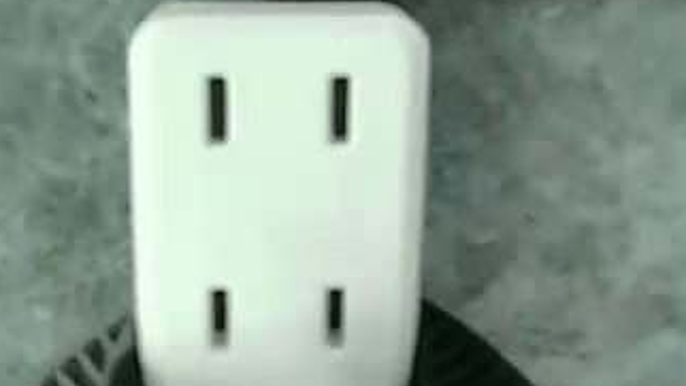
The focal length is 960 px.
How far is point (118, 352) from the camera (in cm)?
10.9
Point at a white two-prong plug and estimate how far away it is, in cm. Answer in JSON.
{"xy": [280, 116], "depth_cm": 9.5}
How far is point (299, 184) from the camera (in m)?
0.098
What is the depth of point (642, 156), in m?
0.121
